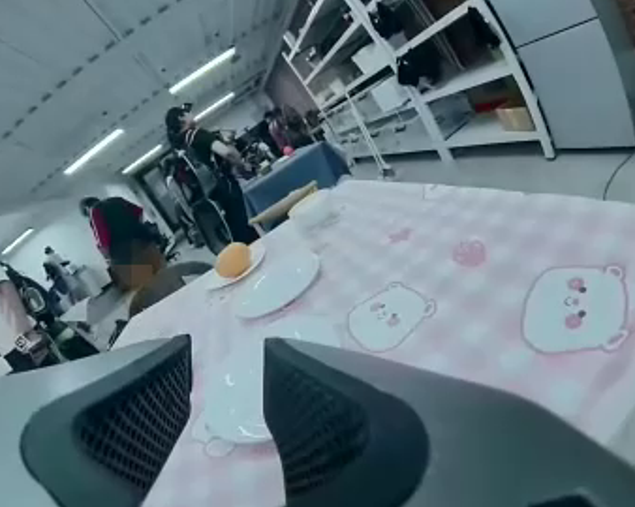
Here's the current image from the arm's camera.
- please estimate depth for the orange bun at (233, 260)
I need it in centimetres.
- 56.1 cm
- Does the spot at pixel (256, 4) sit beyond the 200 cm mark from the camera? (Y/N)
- Y
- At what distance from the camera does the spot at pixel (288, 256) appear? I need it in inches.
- 21.3 in
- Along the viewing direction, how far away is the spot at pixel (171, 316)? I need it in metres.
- 0.570 m
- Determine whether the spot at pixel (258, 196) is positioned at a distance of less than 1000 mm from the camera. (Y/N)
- N
